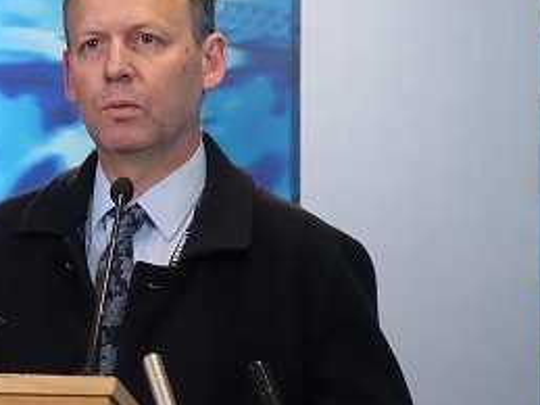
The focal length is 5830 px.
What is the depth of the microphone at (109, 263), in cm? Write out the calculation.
Edge pixels: (123, 177), (96, 374)
Physical size parallel to the image plane: about 17.8 cm
Size in the image = sqrt((123 - 96)^2 + (374 - 177)^2) = 199 px
Distance from the camera = focal length * physical size / size in the image = 5830 * 17.8 / 199 = 521.5 cm
